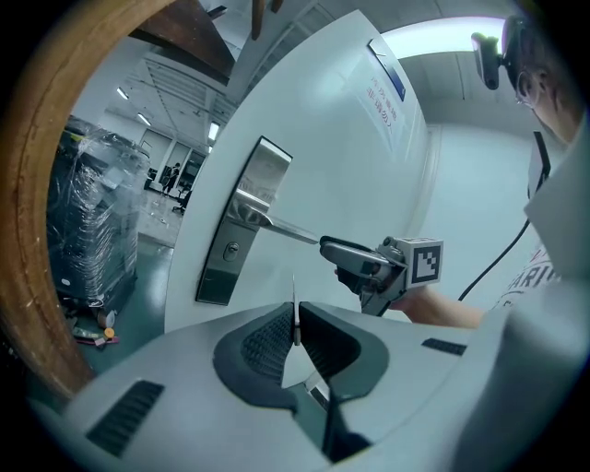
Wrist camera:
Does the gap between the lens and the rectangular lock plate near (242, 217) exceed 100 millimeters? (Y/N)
Y
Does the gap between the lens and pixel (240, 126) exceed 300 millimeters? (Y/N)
N
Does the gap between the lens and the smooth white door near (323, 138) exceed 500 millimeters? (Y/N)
N
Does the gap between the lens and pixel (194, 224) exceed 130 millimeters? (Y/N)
Y
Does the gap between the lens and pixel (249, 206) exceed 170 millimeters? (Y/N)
Y
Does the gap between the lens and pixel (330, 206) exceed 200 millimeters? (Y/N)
Y
